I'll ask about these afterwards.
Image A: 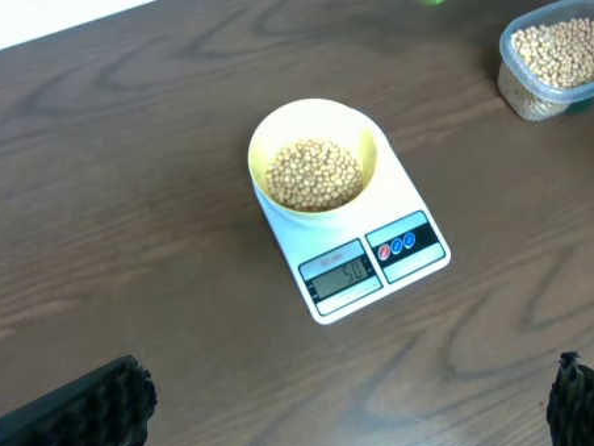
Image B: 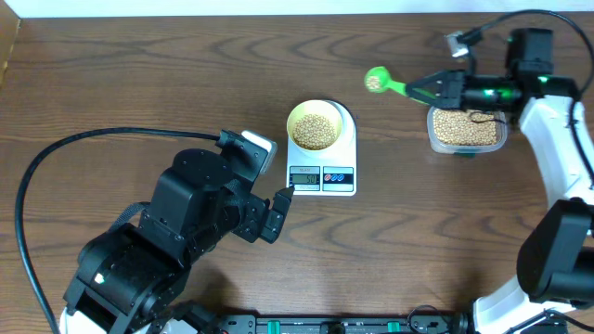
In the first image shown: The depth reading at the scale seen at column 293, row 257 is 16.3in.
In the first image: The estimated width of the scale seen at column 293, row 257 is 6.0in.
